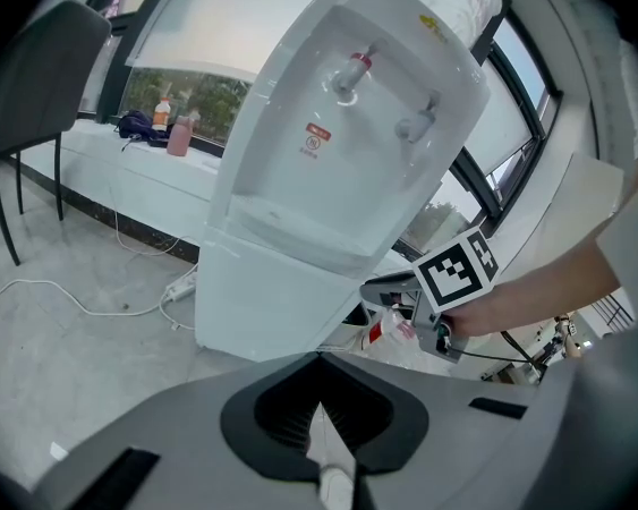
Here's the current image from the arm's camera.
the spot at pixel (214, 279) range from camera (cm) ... 28.1
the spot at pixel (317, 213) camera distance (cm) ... 27.7
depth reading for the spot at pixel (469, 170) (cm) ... 74.8
